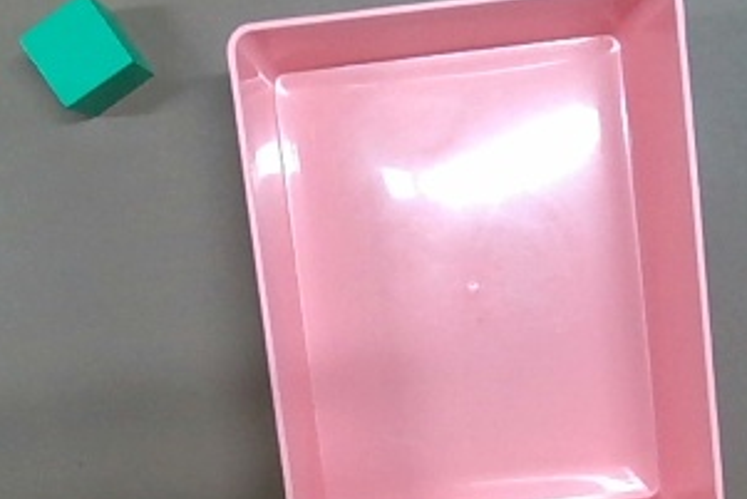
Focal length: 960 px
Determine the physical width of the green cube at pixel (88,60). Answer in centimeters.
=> 5.3 cm
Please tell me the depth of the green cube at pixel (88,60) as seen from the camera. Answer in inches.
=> 21.5 in
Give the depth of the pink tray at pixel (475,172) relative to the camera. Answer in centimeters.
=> 59.8 cm
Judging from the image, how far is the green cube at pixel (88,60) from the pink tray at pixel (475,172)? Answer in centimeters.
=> 23.7 cm
